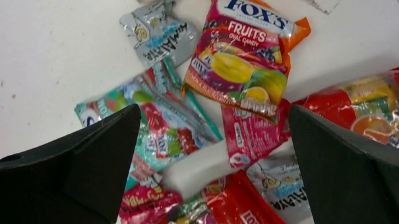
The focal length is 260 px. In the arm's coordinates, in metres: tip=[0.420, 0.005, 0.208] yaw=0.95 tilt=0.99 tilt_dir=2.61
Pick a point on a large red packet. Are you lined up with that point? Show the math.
Large red packet: pixel (244, 215)
Where the gripper would land, going straight down: (231, 109)
Gap right in the image ≈ 0.013 m
Gap up in the image ≈ -0.113 m
Image right, in the arm's axes = (cos(yaw), sin(yaw)) = (cos(0.95), sin(0.95)) = (0.582, 0.813)
Image up, in the arm's axes = (-sin(yaw), cos(yaw)) = (-0.813, 0.582)
Move = gap right × image right + gap up × image up = 0.013 × (0.582, 0.813) + (-0.113) × (-0.813, 0.582) = (0.099, -0.055) m
New position = tip + move = (0.420, 0.005) + (0.099, -0.055) = (0.519, -0.050) m
Distance to move = √(0.099² + (-0.055)²) = 0.113 m
Lined up (within 0.02 m)? 0.113 ≥ 0.02, so no
